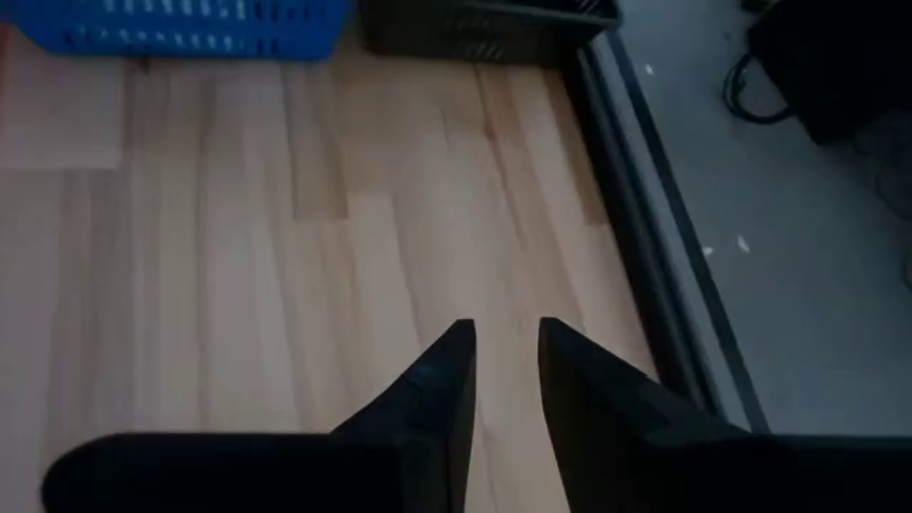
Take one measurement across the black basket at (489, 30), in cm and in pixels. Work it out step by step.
Real span ~ 13.6 cm
Edges: (365, 32), (600, 32)
Apparent span = 600 - 365 = 235 px
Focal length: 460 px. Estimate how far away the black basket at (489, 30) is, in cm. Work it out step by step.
Distance from the camera = focal length * real span / apparent span = 460 * 13.6 / 235 = 26.6 cm
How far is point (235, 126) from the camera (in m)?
0.227
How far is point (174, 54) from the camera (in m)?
0.221
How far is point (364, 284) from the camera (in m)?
0.223
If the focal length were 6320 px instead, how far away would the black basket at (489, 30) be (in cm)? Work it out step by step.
Distance from the camera = focal length * real span / apparent span = 6320 * 13.6 / 235 = 365.8 cm
